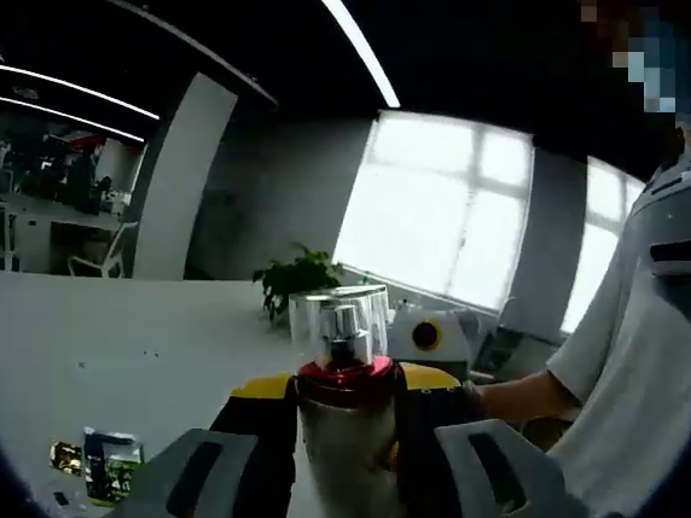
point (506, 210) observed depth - 2.02 meters
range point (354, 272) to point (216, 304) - 1.67 meters
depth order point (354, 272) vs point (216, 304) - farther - point (354, 272)
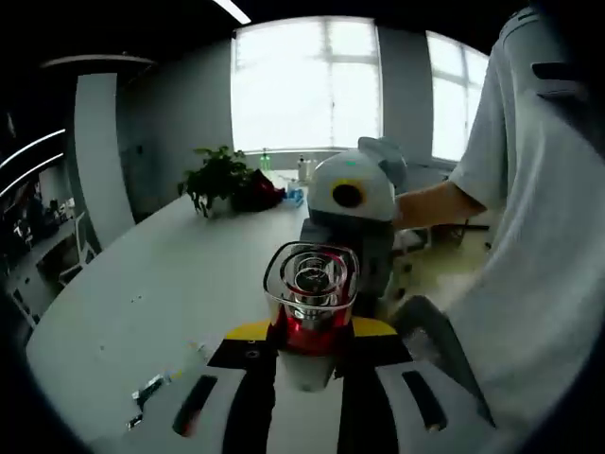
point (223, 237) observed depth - 0.75 meters
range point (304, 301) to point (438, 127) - 2.68 meters
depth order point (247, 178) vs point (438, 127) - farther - point (438, 127)
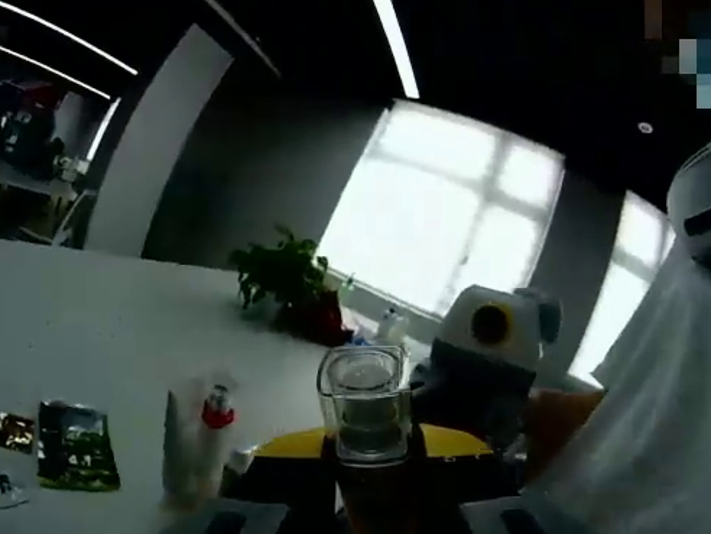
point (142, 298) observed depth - 0.76 meters
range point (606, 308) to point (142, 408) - 2.91 meters
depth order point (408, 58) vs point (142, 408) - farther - point (408, 58)
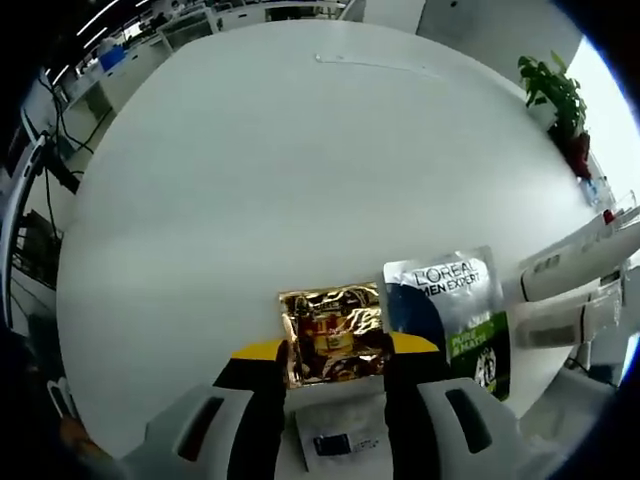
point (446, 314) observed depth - 0.13 meters
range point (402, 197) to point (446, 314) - 0.10 meters
